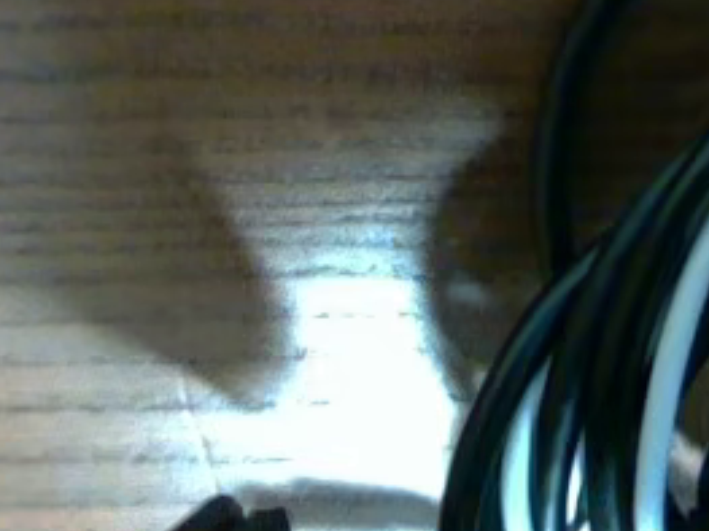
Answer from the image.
### How far into the scene is pixel (494,30), counting from the camera?
Pixel (494,30) sits about 93 mm away.

### Need depth of pixel (411,98) from the camera.
Pixel (411,98) sits about 96 mm away.

### Estimate the distance between the camera and pixel (537,90).
Maybe 95 mm.

### How far from the camera would you say pixel (66,429) is?
I'd say 116 mm.

